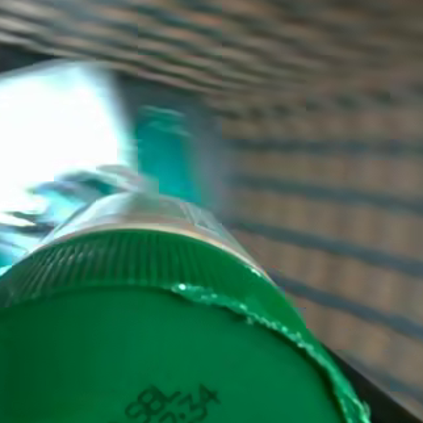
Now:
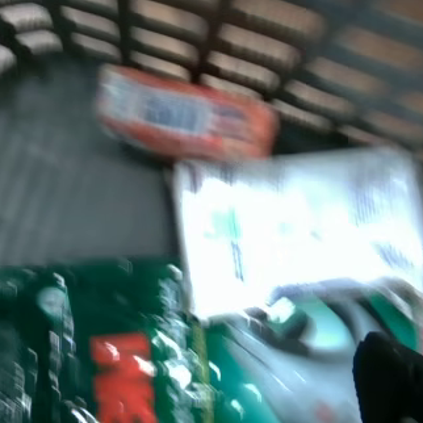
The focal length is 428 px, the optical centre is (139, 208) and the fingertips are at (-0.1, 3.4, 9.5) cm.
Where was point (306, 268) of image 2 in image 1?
[39, 167]
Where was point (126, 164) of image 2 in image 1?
out of view
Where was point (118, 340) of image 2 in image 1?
out of view
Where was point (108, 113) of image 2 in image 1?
out of view
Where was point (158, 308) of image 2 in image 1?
out of view
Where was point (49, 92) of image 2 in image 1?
out of view
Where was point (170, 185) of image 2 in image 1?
out of view
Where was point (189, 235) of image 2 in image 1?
out of view
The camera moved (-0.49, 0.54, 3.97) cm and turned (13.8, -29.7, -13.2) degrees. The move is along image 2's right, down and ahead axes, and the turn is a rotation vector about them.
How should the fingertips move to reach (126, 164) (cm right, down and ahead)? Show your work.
In image 1: out of view, so can't triangulate
Estimated depth ~ 23.3 cm
Right of the camera = (x - centre x) * depth / focal length = (126 - 139) * 23.3 / 428 = -0.7 cm
Down from the camera = (y - centre y) * depth / focal length = (164 - 208) * 23.3 / 428 = -2.4 cm
Offset = (right, down, depth) - fingertips = (-0.7, -2.4, 23.3) - (-0.1, 3.4, 9.5) = (-0.6, -5.8, 13.8) cm
Between the fingers? no
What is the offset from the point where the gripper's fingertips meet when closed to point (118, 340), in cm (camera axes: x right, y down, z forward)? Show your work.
In image 1: out of view, so can't triangulate
Estimated depth ~ 22.0 cm
Right of the camera = (x - centre x) * depth / focal length = (118 - 139) * 22.0 / 428 = -1.1 cm
Down from the camera = (y - centre y) * depth / focal length = (340 - 208) * 22.0 / 428 = 6.8 cm
Offset = (right, down, depth) - fingertips = (-1.1, 6.8, 22.0) - (-0.1, 3.4, 9.5) = (-1.0, 3.4, 12.5) cm
Between the fingers? no
